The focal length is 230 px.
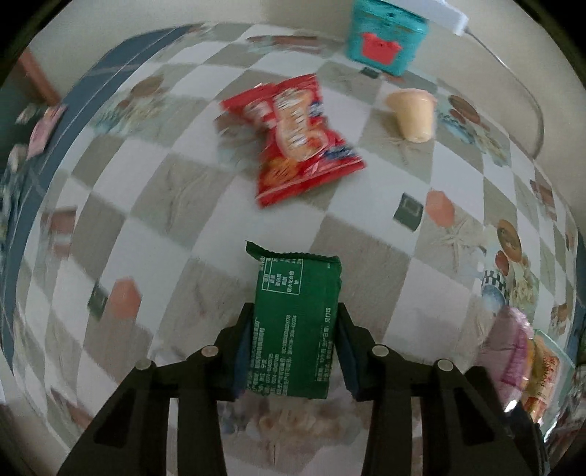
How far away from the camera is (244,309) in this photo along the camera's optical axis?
0.332 feet

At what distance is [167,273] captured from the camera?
5.12 inches

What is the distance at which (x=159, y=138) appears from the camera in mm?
151

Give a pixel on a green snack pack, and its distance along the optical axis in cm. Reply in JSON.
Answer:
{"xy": [293, 326], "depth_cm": 9.8}

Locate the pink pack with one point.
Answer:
[509,348]

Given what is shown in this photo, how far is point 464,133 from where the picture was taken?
0.168 metres

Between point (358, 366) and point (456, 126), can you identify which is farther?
point (456, 126)

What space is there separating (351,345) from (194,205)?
0.126 m

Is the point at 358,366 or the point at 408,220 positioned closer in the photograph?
the point at 358,366

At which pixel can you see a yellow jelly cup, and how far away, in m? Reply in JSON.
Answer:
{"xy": [412, 115], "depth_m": 0.135}

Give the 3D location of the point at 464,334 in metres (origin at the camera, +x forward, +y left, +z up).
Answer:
(0.127, -0.132, -0.063)

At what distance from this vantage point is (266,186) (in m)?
0.132

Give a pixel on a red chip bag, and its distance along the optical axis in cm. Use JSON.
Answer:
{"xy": [297, 136], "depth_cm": 11.5}

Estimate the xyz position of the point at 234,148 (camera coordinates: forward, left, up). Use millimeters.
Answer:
(150, 42, 76)

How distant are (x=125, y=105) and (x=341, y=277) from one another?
0.948 ft

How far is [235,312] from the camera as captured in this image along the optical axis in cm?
12.7

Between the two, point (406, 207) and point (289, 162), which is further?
point (406, 207)

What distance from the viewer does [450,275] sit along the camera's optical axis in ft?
0.444

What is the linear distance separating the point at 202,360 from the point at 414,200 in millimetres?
164

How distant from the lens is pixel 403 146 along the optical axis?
156mm

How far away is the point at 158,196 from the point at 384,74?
0.865ft
